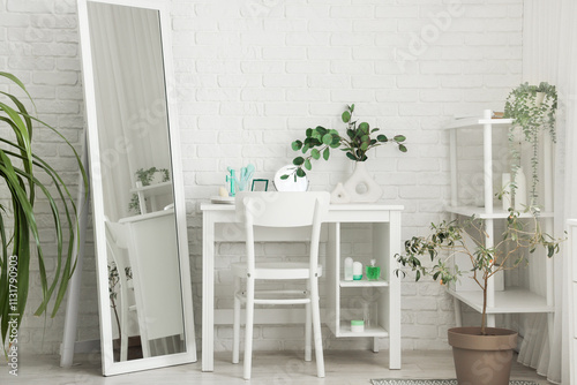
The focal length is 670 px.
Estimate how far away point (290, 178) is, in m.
3.34
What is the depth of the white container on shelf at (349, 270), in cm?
315.4
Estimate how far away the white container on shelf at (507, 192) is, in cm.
310.5
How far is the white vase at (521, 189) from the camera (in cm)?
305.3
